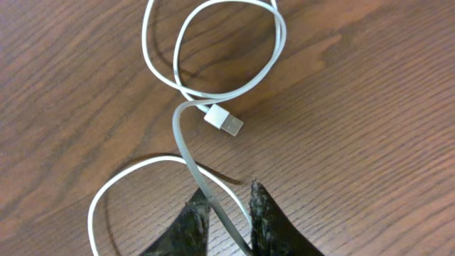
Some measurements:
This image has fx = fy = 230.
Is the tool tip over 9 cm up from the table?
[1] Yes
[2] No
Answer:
2
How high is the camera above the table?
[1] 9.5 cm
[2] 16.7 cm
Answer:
2
